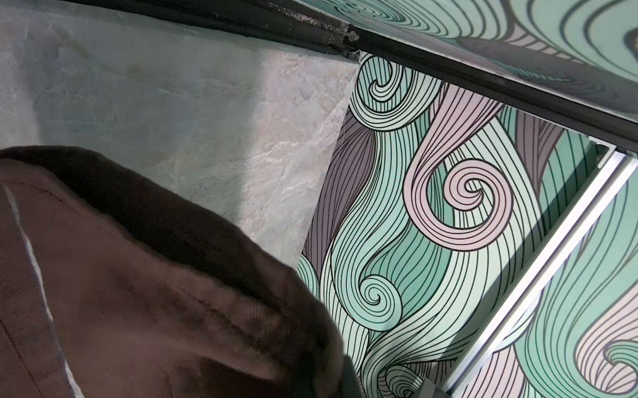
Question: Length of the straight line joining the spot at (200, 116) and the spot at (179, 37)? I need it in m. No need to be exact.
Answer: around 0.07 meters

Question: Tell me the distance between the spot at (46, 49) and the spot at (331, 19). I need it in m. No need to be exact.
Answer: around 0.39 meters

Question: What's the depth to the spot at (329, 183)? I need it in m. No need to be exact.
Answer: around 0.66 meters

Question: What's the z-distance of the spot at (200, 116) from the camera? I need it in m. No need to be exact.
Answer: around 0.30 meters

